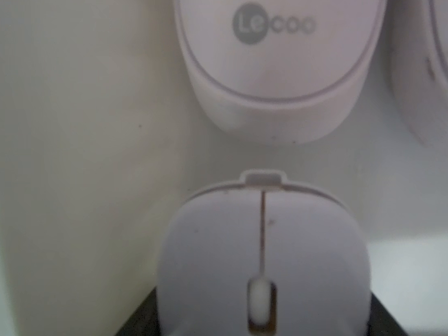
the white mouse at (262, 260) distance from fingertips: 4 cm
